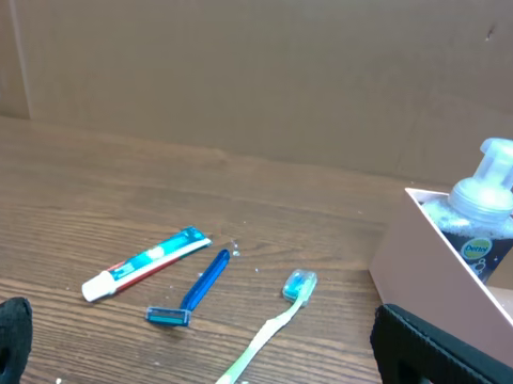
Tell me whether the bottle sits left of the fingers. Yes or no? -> no
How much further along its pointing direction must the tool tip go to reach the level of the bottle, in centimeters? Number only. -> 17.5
